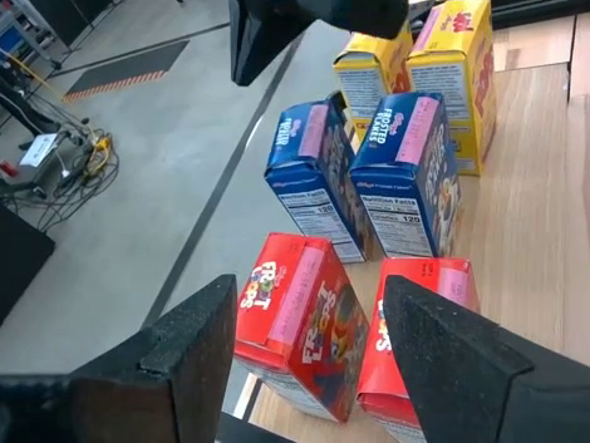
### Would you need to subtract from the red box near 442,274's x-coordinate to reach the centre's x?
Yes.

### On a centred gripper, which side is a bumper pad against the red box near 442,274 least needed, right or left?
Left.

